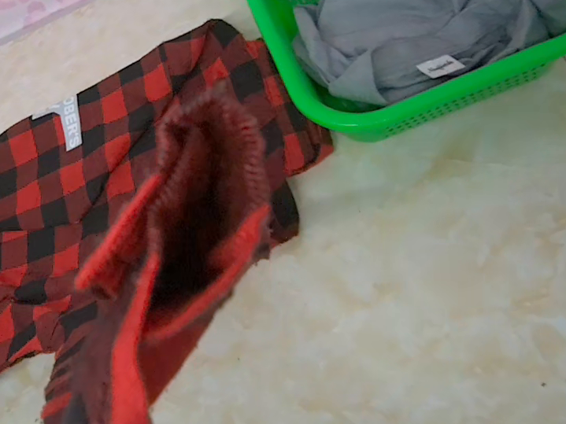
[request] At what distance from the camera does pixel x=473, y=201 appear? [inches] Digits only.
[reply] 21.9
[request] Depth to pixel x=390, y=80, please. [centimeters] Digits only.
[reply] 54.4
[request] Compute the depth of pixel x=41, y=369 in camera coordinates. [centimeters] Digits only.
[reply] 56.3
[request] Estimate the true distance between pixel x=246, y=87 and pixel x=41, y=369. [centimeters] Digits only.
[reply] 37.2
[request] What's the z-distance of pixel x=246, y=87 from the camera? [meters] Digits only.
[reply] 0.602
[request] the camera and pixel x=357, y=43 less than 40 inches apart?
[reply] yes
